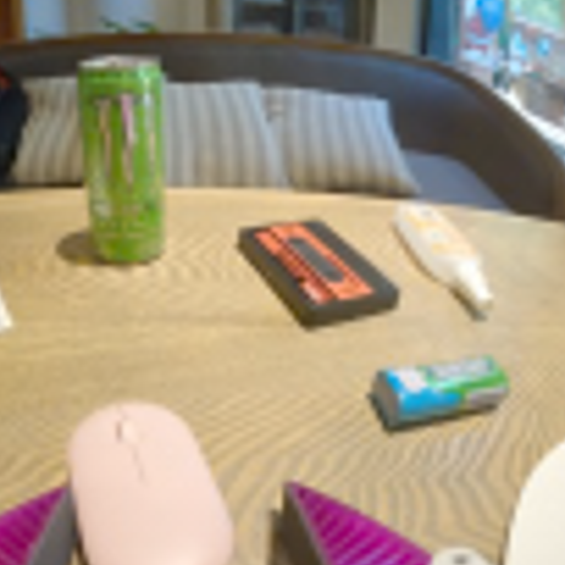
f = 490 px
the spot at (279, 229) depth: 0.392 meters
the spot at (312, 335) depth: 0.307 meters
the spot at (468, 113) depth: 1.321 meters
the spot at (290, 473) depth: 0.217 meters
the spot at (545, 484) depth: 0.217 meters
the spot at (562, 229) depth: 0.557 meters
